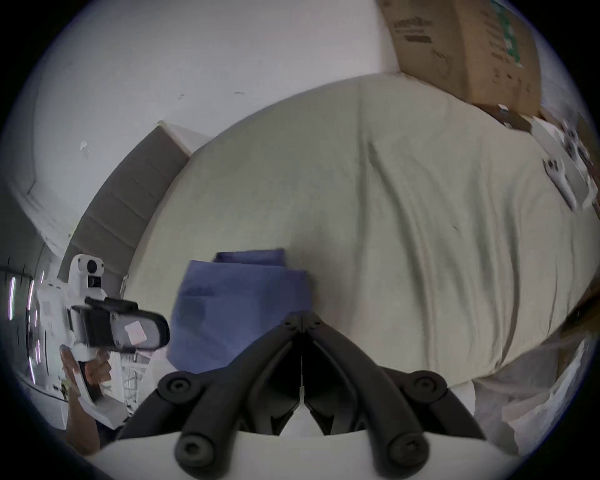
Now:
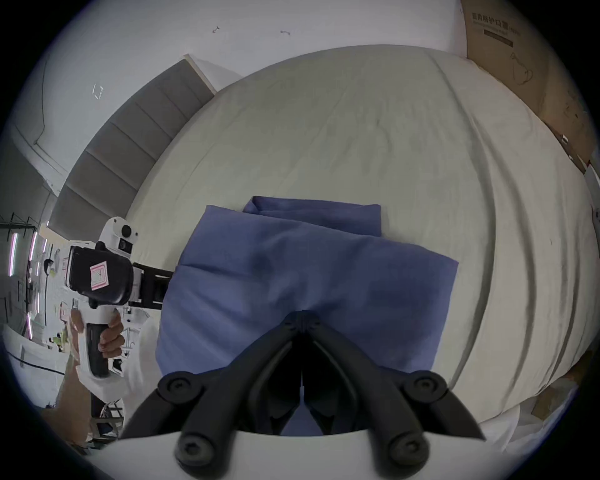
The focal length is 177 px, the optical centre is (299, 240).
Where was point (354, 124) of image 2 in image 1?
[278, 185]
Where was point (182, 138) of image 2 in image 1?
[168, 201]
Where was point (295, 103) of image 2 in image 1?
[245, 170]
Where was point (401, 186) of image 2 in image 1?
[299, 227]
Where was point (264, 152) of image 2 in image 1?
[224, 216]
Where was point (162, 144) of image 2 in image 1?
[151, 205]
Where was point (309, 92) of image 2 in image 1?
[255, 158]
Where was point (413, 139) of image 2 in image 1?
[314, 188]
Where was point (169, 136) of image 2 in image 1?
[156, 198]
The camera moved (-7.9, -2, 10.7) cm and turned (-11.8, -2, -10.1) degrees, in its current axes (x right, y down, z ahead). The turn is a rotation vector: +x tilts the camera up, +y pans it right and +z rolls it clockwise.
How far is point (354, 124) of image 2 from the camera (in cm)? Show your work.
In image 1: (278, 185)
Lens distortion: too large to triangulate
Depth by eye ≈ 20.2 cm
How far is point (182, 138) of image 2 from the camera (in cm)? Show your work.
In image 1: (168, 201)
Lens distortion: too large to triangulate
Depth by eye ≈ 52.0 cm
